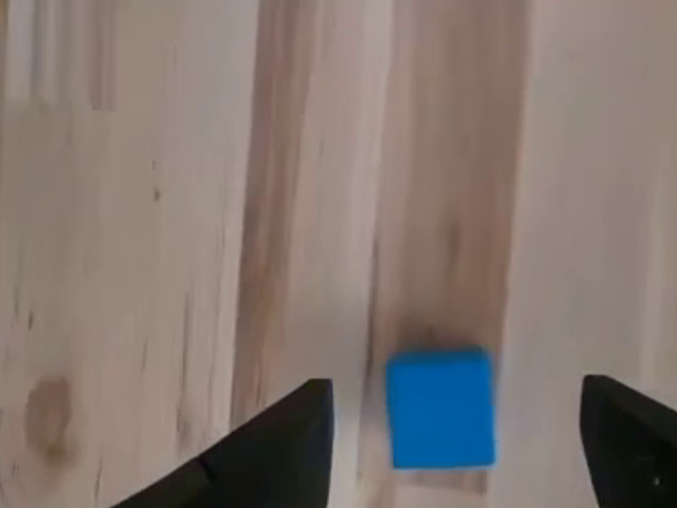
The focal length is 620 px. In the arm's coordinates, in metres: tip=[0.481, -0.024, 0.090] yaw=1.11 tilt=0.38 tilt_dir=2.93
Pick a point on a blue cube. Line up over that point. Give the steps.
Blue cube: pixel (442, 410)
Where the gripper would land: (467, 363)
Gap right in the image ≈ -0.007 m
Gap up in the image ≈ -0.013 m
Image right, in the arm's axes = (cos(yaw), sin(yaw)) = (cos(1.11), sin(1.11)) = (0.445, 0.896)
Image up, in the arm's axes = (-sin(yaw), cos(yaw)) = (-0.896, 0.445)
Move = gap right * image right + gap up * image up = -0.007 * (0.445, 0.896) + (-0.013) * (-0.896, 0.445) = (0.009, -0.012) m
Target = tip + move = (0.481, -0.024) + (0.009, -0.012) = (0.490, -0.036) m
Length of the move = sqrt(0.009^2 + (-0.012)^2) = 0.015 m
Lined up already (within 0.02 m)? 0.015 < 0.02, so yes
